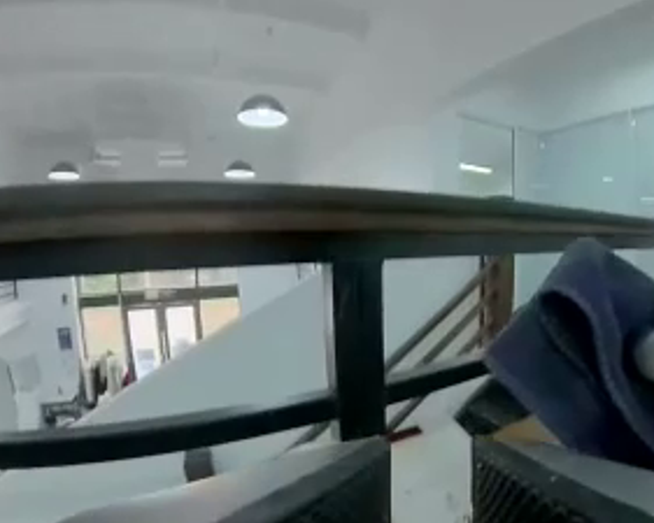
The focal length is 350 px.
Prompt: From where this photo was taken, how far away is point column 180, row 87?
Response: Depth: 6.21 metres.

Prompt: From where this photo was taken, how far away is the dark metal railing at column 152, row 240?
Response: Depth: 0.29 metres.

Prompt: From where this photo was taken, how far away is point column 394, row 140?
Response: Depth: 4.67 metres.

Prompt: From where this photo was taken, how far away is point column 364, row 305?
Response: Depth: 0.41 metres.

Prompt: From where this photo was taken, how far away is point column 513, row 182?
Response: Depth: 4.73 metres.

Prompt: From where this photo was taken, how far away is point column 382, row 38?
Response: Depth: 4.60 metres.

